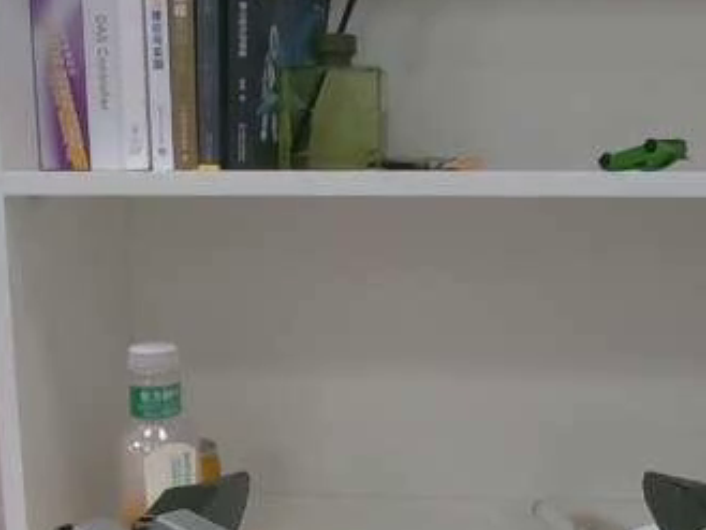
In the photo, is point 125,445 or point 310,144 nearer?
point 125,445

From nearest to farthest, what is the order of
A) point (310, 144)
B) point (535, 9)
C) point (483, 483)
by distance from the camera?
point (310, 144), point (535, 9), point (483, 483)

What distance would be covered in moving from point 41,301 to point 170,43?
0.240 metres

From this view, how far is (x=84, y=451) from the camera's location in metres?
0.803

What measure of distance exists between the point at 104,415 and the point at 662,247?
58.5 centimetres

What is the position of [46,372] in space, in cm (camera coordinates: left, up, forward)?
(25.9, -9.2, 72.7)

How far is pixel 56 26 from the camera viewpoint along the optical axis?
70.6 cm

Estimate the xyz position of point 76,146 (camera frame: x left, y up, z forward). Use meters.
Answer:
(0.228, 0.097, 0.716)

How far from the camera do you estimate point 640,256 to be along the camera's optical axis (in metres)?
0.847

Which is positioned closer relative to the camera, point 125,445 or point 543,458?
point 125,445

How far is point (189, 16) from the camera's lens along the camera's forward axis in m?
0.685

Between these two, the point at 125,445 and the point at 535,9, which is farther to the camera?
the point at 535,9

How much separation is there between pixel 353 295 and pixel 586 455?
0.300 meters

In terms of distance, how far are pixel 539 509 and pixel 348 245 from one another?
33.5cm

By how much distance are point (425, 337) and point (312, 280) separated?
0.439 ft

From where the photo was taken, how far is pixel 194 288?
2.975 ft

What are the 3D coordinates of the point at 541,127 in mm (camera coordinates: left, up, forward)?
(-191, 138, 845)

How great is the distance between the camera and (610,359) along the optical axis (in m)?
0.861

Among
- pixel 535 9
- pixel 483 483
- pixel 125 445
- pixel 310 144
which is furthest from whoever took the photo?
pixel 483 483

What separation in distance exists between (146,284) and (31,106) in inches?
10.12

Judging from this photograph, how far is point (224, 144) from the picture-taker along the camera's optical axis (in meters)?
0.693

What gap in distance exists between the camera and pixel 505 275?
0.866m

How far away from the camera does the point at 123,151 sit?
706 mm
